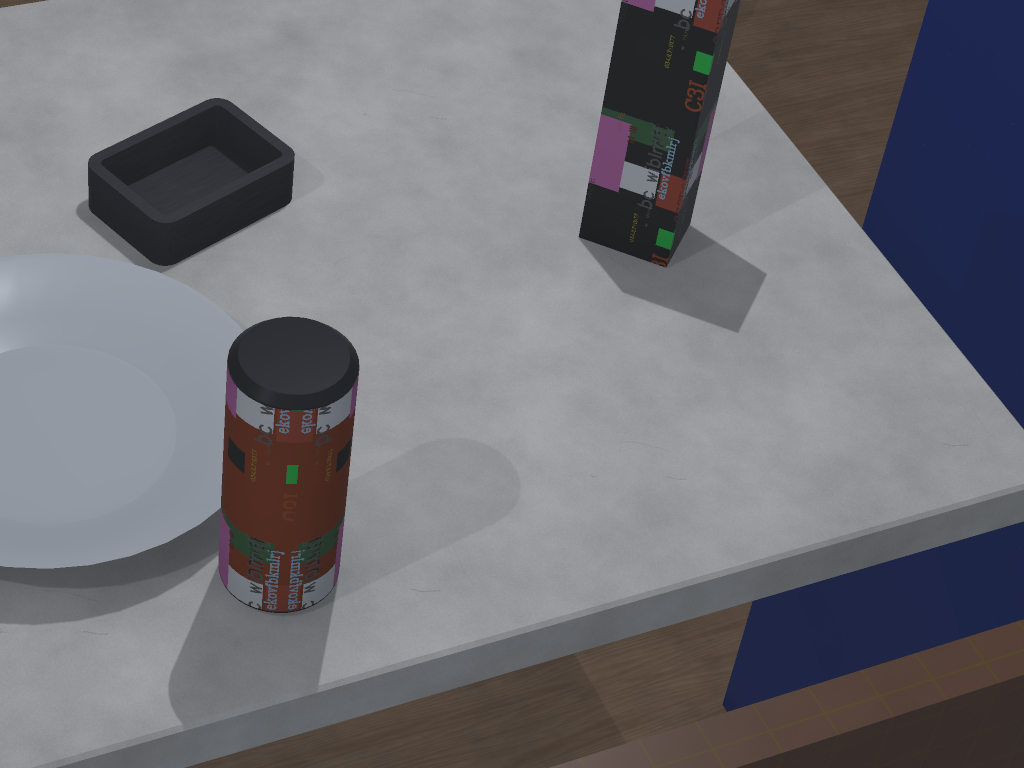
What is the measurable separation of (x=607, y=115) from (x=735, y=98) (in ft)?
0.593

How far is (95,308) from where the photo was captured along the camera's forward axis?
43.96 inches

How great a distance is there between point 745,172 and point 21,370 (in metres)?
0.413

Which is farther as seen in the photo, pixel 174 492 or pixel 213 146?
pixel 213 146

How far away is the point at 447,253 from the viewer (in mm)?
1193

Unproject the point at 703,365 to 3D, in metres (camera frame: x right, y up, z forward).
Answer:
(0.095, 0.009, 1.156)

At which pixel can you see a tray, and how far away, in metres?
(190, 181), 1.205 metres

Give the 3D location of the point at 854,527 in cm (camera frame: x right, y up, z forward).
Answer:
(16.0, -6.7, 109.0)

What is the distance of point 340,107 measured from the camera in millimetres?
1268

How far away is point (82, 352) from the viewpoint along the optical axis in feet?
3.630

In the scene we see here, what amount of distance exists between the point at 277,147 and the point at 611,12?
26.3 centimetres

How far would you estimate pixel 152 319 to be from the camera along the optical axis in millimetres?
1113

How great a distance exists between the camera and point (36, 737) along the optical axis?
952 mm

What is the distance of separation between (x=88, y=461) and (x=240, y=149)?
0.230 meters

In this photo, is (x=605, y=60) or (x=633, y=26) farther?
(x=605, y=60)

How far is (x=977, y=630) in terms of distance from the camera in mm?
1766

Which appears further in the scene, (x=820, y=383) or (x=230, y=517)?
(x=820, y=383)

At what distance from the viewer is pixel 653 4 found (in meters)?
1.104
